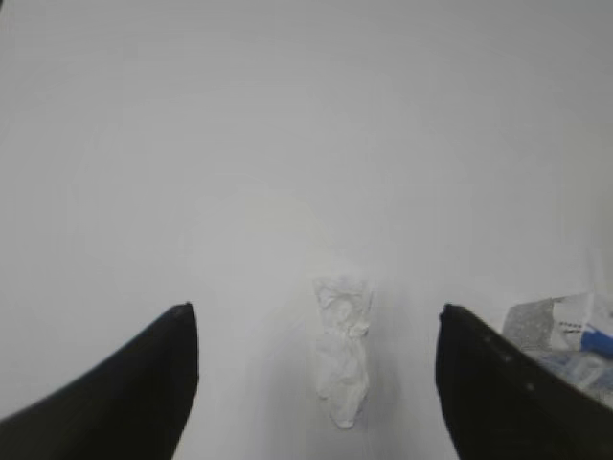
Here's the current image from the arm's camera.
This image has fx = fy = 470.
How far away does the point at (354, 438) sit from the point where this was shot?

about 0.34 meters

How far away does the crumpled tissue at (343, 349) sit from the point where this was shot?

about 0.34 meters

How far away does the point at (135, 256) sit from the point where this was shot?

about 0.38 meters

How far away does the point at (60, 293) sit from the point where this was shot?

about 0.37 meters

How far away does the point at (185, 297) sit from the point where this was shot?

about 0.37 meters

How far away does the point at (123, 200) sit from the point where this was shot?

about 0.39 meters

